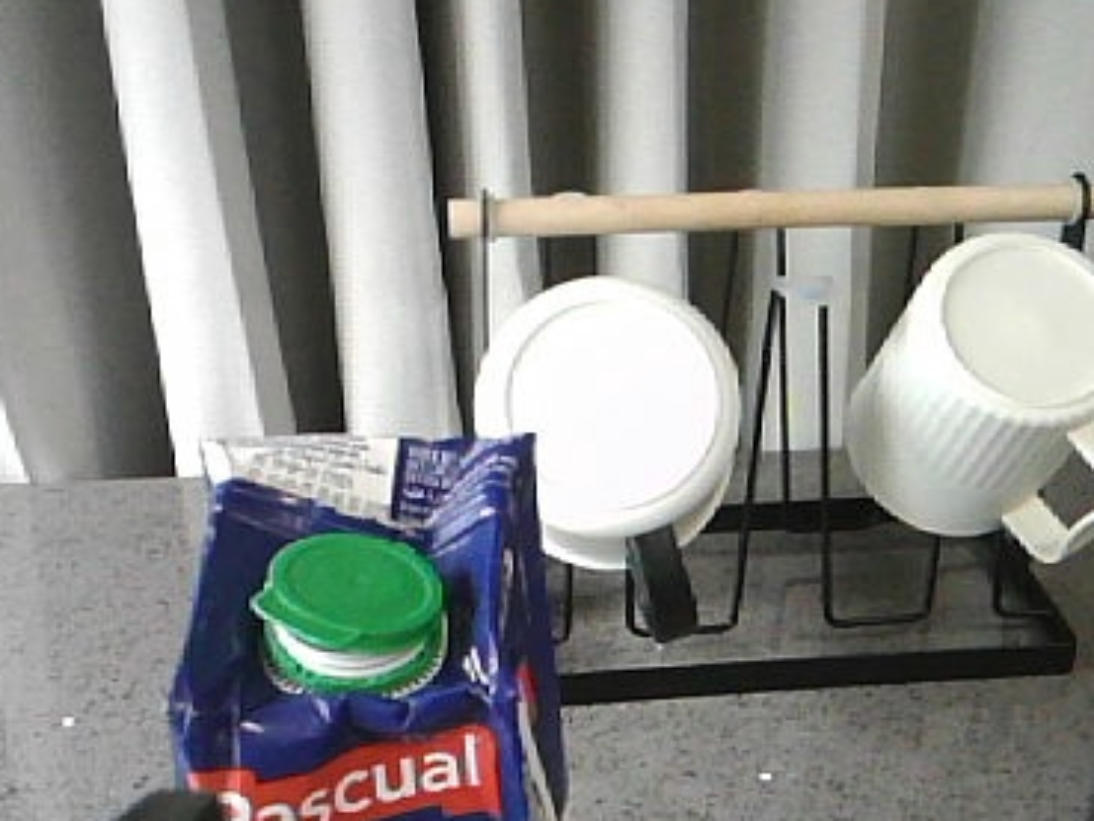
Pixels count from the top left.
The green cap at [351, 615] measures 3 centimetres across.
